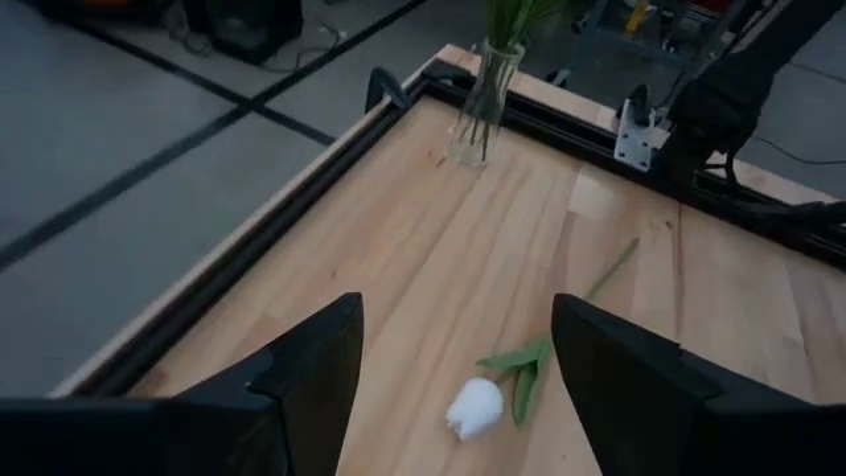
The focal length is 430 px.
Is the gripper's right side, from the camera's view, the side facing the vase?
Yes
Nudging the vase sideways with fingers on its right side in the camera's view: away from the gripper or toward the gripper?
Toward the gripper
